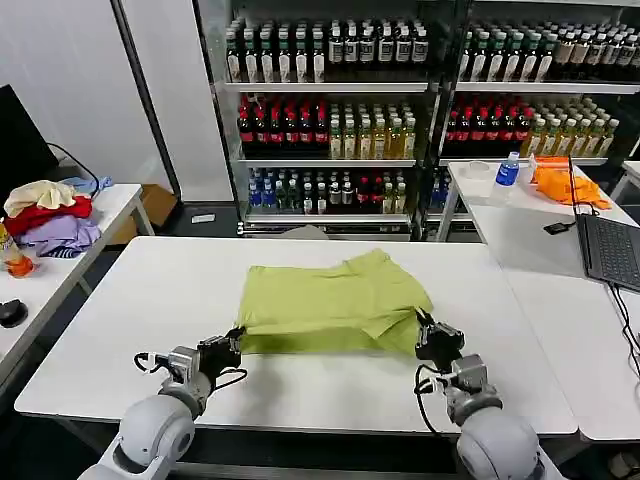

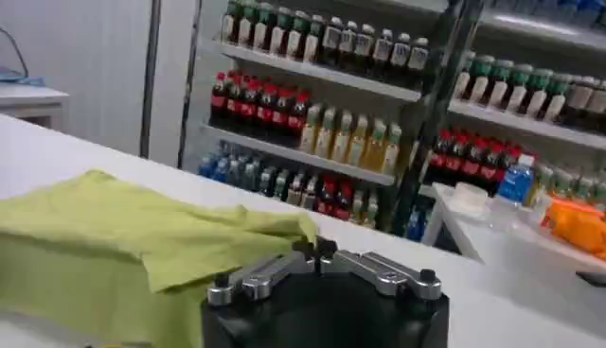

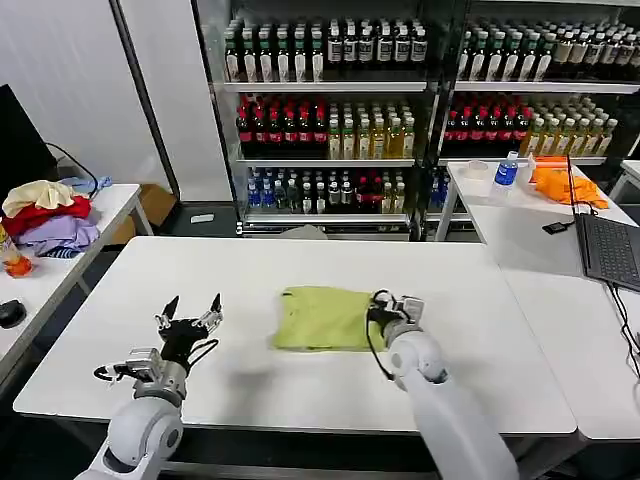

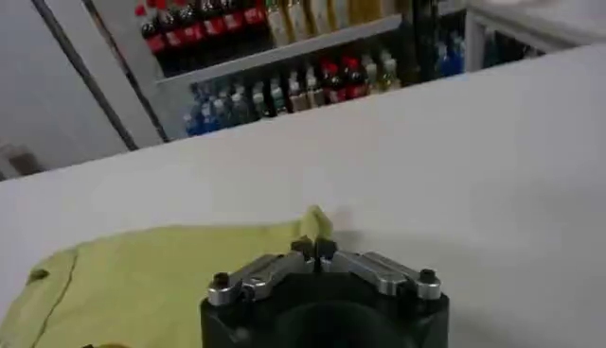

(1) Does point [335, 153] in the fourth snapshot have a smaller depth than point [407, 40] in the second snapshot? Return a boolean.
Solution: True
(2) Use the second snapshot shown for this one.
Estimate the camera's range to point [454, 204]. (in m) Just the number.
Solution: 0.96
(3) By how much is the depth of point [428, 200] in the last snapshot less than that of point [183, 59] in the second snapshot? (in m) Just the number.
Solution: 1.68
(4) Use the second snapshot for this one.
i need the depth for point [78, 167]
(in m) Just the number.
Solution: 0.58
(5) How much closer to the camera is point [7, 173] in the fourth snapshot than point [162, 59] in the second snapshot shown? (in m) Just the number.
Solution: 1.05
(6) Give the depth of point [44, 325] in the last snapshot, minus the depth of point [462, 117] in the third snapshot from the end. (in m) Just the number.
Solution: -1.21
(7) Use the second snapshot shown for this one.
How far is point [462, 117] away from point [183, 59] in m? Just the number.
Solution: 1.64
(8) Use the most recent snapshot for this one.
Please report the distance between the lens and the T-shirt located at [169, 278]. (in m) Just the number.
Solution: 0.26
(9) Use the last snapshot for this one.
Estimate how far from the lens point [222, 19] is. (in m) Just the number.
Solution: 1.04
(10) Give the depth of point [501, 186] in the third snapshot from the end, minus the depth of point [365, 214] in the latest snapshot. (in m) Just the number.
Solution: 0.55
